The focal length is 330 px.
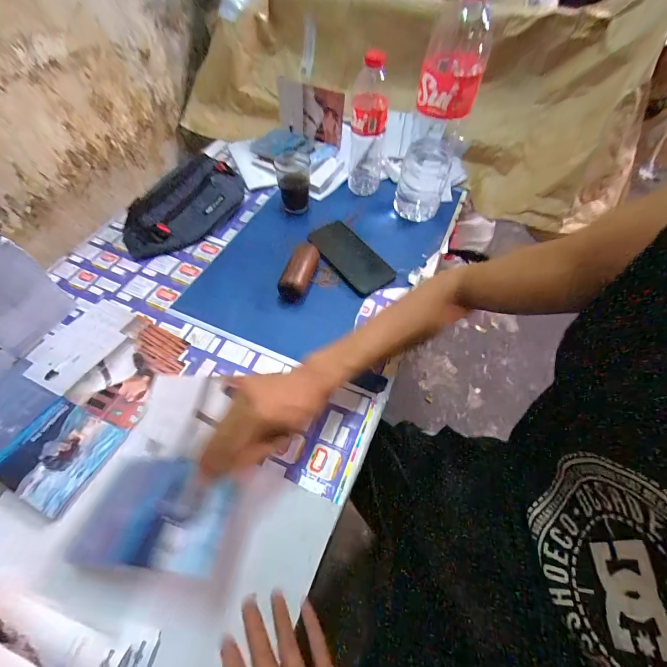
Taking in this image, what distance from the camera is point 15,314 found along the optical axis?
435 mm

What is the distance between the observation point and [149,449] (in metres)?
0.383

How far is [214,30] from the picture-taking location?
727mm

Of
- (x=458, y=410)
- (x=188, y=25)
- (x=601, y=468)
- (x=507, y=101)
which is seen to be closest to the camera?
(x=601, y=468)

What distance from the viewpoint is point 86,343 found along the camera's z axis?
46.5cm

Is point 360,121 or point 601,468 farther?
point 360,121

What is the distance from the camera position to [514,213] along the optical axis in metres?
0.641

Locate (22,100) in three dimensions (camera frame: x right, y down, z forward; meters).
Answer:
(-0.490, -0.368, 0.517)

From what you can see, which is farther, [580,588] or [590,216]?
[590,216]

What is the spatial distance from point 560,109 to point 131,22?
83.4 cm

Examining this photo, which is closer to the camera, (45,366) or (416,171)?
(45,366)

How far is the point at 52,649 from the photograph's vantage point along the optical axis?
10.99 inches

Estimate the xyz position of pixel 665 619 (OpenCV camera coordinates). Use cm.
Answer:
(22.8, 19.6, 22.4)

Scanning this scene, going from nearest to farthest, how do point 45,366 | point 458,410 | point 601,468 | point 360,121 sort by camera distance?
point 601,468, point 45,366, point 360,121, point 458,410

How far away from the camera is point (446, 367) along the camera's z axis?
130.3 cm

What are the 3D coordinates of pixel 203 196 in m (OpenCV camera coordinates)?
(-0.240, -0.255, 0.607)

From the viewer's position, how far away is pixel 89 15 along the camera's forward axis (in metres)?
0.556

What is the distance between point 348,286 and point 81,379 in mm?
402

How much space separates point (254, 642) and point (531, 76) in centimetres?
88.8

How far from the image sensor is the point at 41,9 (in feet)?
1.624

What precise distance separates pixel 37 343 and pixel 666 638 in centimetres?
71.8

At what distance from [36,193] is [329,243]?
0.517 m

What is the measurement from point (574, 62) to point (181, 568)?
912 mm
